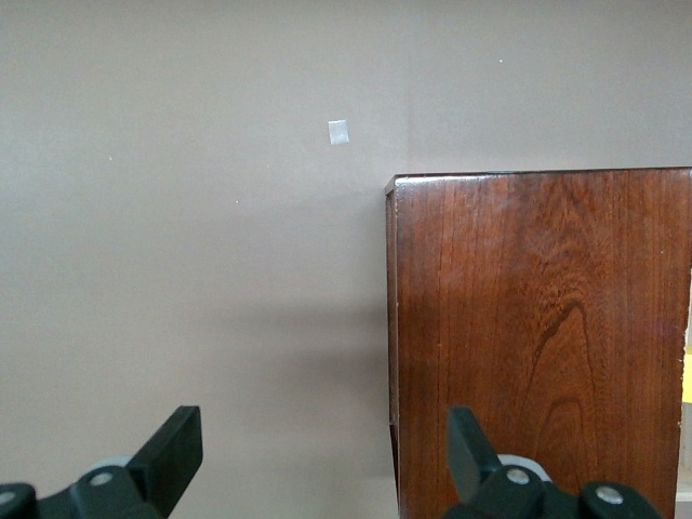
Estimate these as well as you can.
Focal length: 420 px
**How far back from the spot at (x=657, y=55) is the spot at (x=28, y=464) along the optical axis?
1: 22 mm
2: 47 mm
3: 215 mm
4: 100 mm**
4

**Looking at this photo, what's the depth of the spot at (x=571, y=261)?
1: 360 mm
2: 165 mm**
1

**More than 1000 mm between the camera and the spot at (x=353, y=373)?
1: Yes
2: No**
2

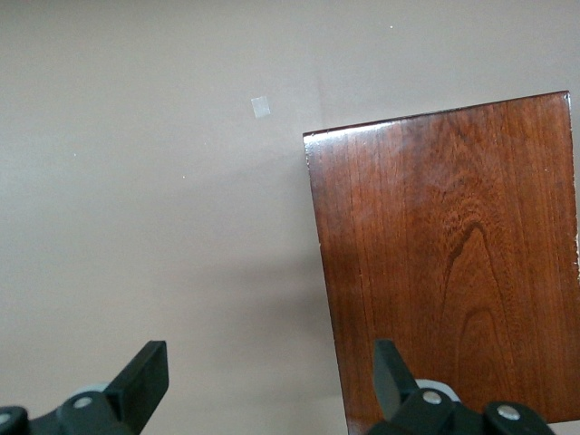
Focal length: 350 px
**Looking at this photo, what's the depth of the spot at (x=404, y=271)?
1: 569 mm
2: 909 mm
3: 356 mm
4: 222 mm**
3

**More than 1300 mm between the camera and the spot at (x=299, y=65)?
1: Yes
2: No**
2

